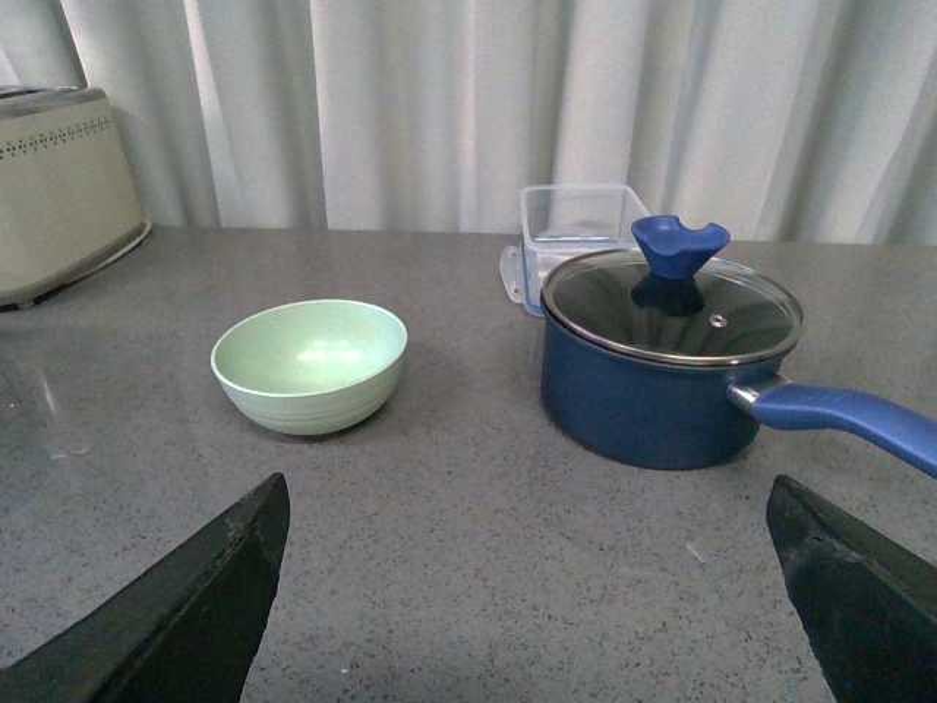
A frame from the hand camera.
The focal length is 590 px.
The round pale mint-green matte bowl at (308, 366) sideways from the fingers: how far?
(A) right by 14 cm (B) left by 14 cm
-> B
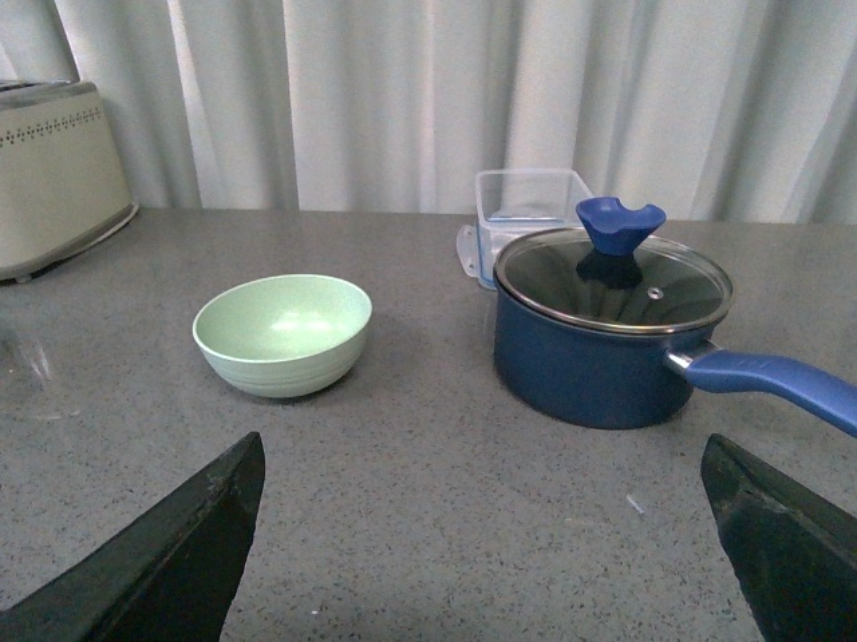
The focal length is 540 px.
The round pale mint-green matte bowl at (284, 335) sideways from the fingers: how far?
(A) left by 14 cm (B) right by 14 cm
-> A
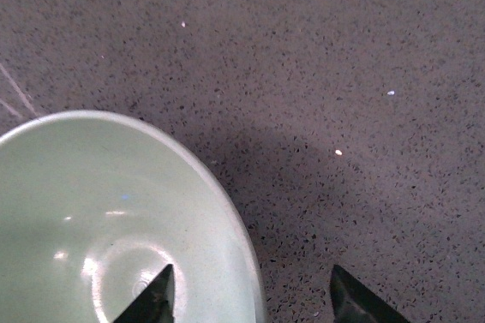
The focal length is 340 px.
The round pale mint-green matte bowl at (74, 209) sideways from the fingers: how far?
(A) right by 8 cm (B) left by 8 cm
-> B
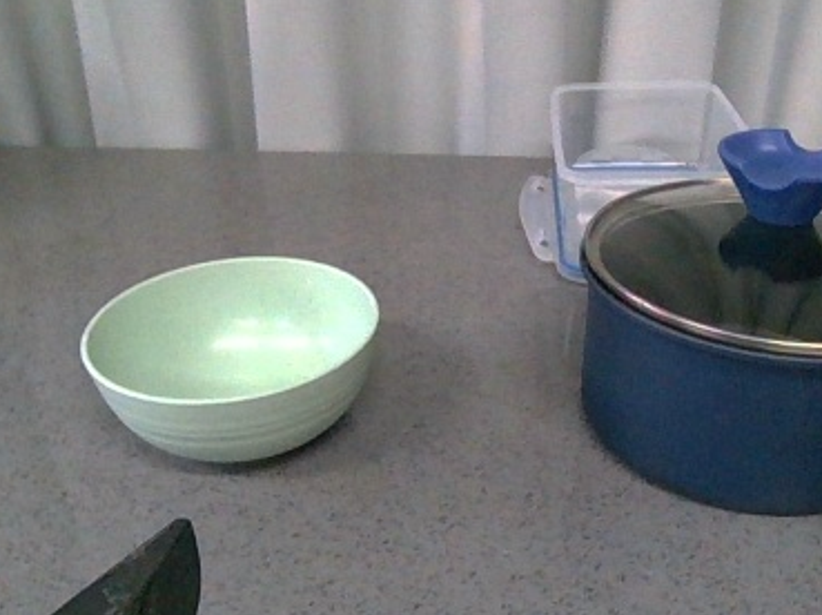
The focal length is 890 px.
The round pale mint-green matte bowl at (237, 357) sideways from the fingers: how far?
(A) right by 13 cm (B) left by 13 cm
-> B
